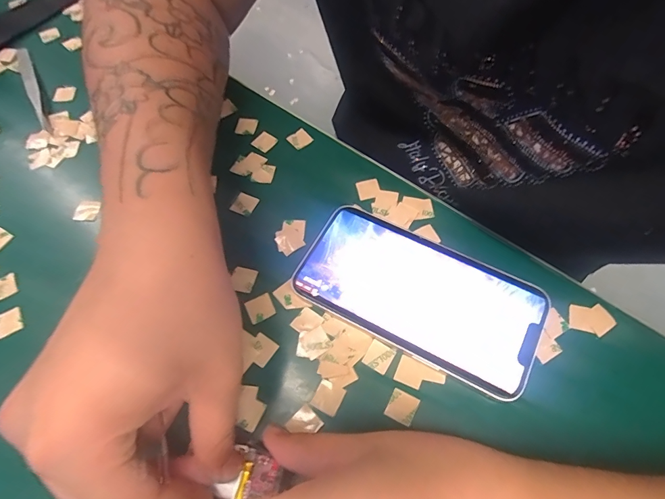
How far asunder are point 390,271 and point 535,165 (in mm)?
104

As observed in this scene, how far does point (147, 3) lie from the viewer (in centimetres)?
23.8

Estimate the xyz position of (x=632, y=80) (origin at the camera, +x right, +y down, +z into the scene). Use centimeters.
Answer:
(11.4, -6.4, 13.3)

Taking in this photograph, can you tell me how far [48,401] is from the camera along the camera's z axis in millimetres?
138

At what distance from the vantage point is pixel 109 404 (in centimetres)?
13.8

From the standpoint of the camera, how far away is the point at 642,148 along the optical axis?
14.7cm

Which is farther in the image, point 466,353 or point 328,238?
point 328,238

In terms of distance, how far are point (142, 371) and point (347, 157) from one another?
7.67 inches

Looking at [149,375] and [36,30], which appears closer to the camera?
[149,375]

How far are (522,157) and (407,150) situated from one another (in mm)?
102

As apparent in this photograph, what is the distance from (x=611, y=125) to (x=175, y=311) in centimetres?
19.6

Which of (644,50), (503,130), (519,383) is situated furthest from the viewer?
(503,130)

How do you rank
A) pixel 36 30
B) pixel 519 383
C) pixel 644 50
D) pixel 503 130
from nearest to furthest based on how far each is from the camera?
pixel 644 50
pixel 519 383
pixel 503 130
pixel 36 30

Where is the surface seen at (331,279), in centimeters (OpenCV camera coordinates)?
(0.1, 1.8, 23.4)

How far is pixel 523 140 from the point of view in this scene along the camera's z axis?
0.674 ft

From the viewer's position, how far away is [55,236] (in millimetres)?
281

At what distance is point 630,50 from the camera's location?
0.128m

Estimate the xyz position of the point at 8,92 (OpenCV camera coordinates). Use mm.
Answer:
(-274, -135, 358)

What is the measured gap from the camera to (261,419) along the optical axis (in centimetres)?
21.1

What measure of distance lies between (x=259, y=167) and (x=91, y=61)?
0.358ft

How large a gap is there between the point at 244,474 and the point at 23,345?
0.160 metres

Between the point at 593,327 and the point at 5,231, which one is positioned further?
the point at 5,231

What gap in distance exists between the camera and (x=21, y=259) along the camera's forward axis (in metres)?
0.272
